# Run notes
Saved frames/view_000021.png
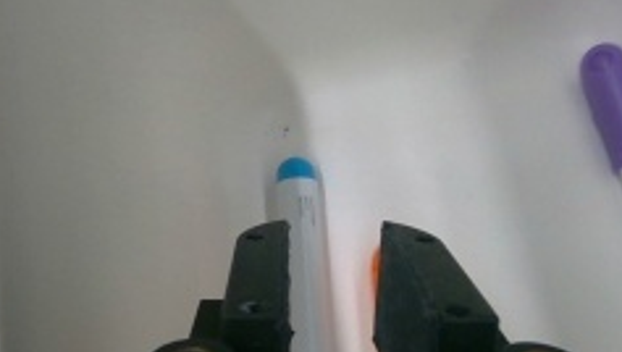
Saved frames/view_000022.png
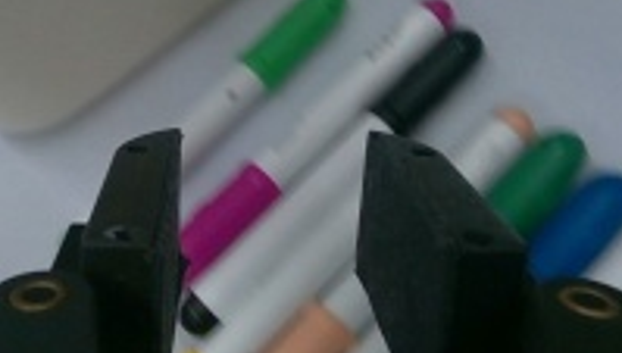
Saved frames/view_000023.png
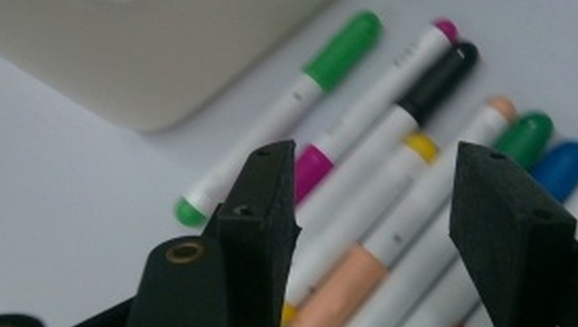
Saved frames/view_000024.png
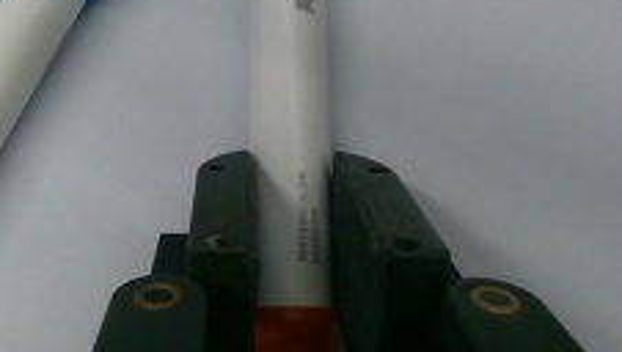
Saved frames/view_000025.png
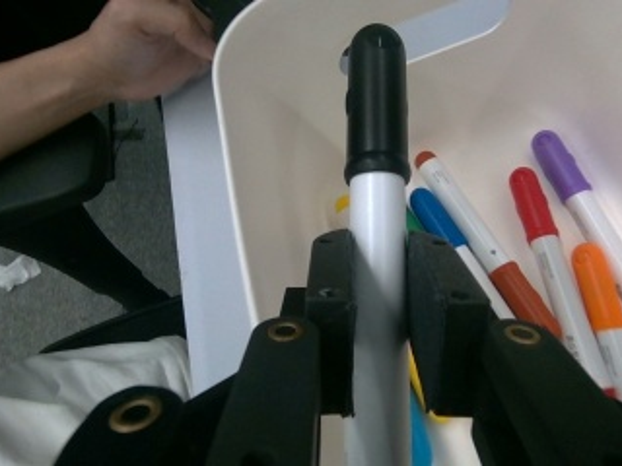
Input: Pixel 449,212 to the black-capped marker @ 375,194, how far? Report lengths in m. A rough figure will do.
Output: About 0.15 meters, straight-line.
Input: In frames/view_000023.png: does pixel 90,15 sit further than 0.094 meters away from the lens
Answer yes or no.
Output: Yes.
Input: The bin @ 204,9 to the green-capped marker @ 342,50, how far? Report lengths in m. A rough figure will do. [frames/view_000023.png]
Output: Close to 0.07 meters.
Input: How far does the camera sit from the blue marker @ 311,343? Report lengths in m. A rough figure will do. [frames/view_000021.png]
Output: I'd say 0.19 meters.
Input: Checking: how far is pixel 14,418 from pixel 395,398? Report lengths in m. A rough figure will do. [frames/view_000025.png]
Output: approx 0.35 meters
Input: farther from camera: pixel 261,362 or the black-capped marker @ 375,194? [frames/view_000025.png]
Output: The black-capped marker @ 375,194, it's more distant.
